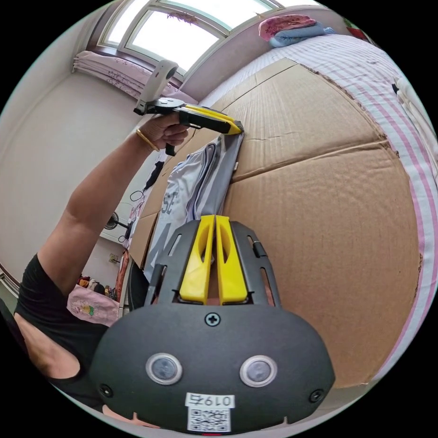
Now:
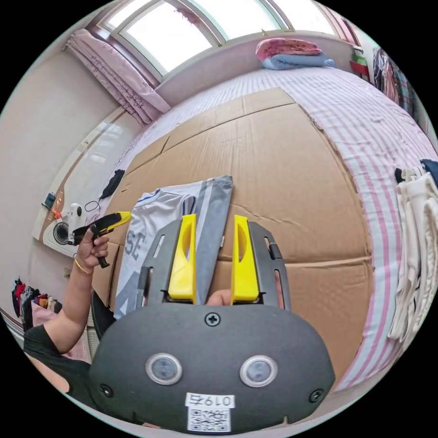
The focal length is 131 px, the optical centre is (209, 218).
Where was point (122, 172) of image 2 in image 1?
[162, 163]
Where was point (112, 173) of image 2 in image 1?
[154, 167]
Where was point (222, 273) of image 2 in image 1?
[236, 190]
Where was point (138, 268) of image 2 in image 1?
[170, 219]
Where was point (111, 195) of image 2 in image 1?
[153, 184]
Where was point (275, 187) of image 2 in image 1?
[279, 117]
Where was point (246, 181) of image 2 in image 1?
[256, 122]
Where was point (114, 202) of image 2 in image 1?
[155, 187]
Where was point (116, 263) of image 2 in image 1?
[154, 227]
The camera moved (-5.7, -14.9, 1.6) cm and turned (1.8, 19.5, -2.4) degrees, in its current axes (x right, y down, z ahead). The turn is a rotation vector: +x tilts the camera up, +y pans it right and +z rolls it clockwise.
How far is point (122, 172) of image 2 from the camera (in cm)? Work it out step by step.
Same point in image 1: (162, 163)
Lens distortion: too large to triangulate
Estimated depth ~ 112.0 cm
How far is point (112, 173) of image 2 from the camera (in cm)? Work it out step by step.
Same point in image 1: (154, 167)
Lens distortion: too large to triangulate
Estimated depth ~ 137.6 cm
